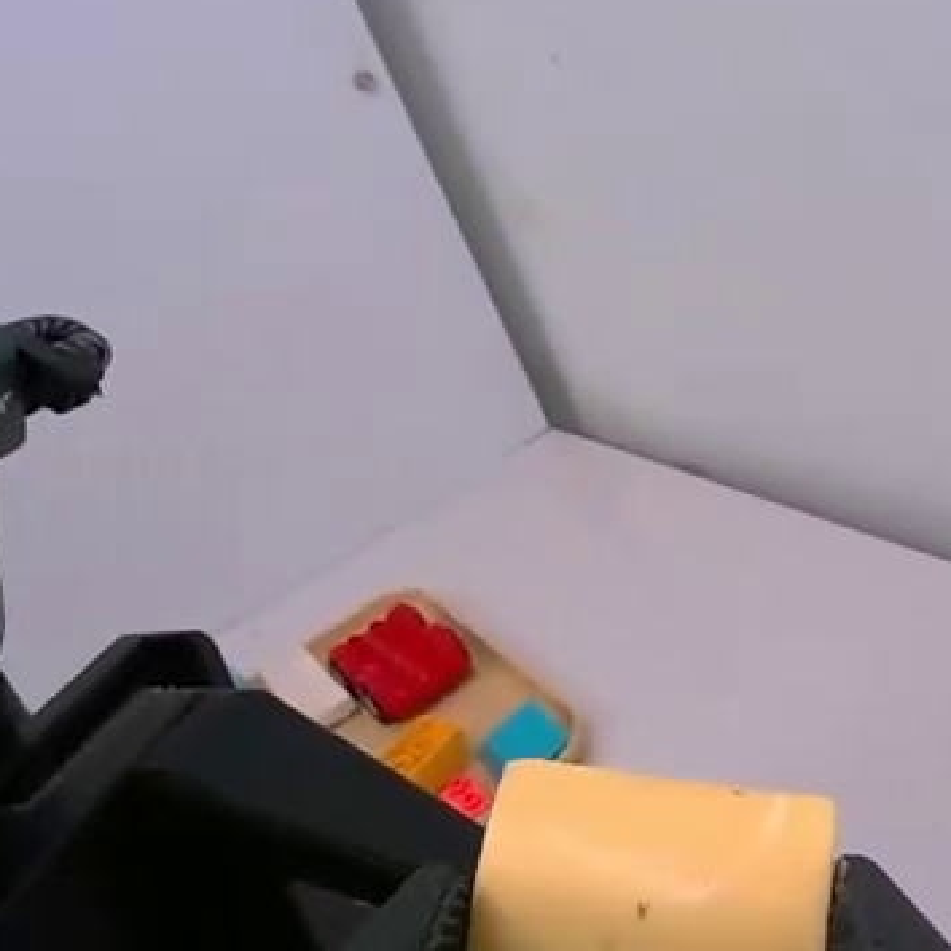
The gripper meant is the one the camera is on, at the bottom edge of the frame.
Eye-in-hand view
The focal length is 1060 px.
Question: Which way should the end effector shift to line up with the yellow block at pixel 431,750, left or right?
Answer: left

Question: How far is it, along the gripper's heading, from the fingertips to the yellow block at pixel 431,750? Measure in m.
Answer: 0.352

